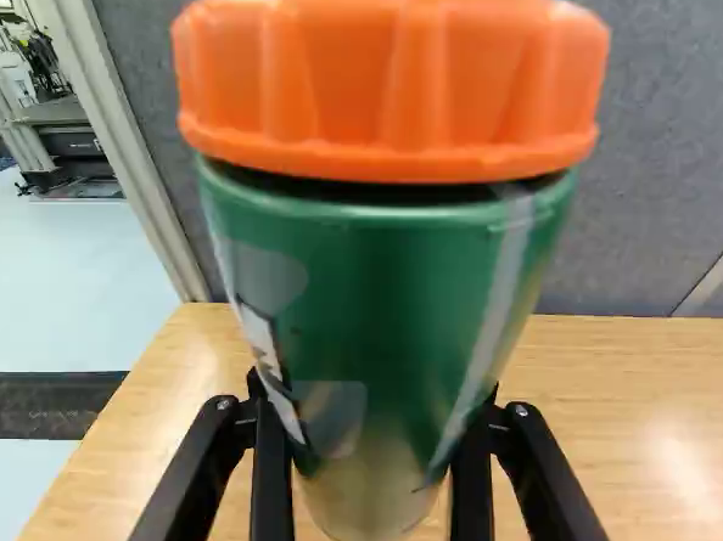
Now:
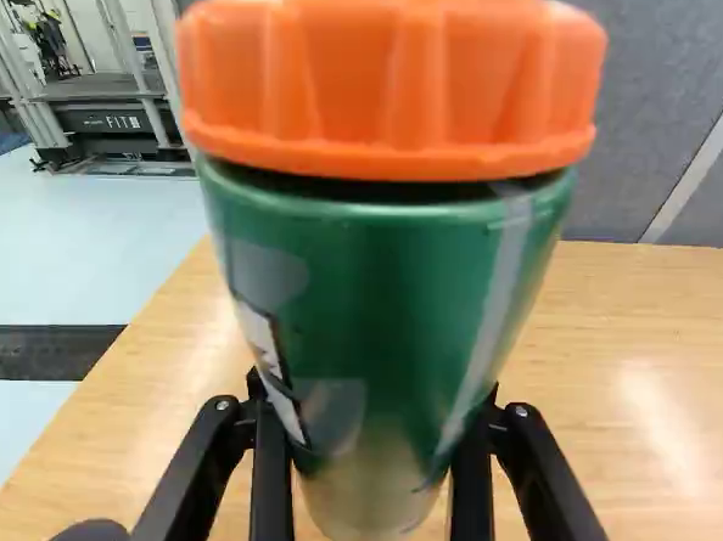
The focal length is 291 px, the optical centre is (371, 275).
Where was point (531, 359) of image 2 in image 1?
hidden
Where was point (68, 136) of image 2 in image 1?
[54, 160]
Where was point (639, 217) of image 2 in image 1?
[675, 289]
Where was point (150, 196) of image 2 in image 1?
[137, 221]
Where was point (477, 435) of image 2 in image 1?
on the gripper
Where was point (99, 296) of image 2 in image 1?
[76, 337]
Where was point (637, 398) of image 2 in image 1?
out of view
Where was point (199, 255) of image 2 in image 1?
[156, 353]
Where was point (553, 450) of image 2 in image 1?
on the gripper
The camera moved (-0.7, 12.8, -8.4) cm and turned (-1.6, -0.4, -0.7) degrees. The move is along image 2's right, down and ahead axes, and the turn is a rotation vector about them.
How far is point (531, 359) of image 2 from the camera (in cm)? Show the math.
In image 1: hidden, so can't triangulate
Depth by eye ~ 36.0 cm
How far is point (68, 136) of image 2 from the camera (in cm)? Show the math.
In image 1: (54, 160)
Lens distortion: too large to triangulate
Depth by eye ~ 231.8 cm
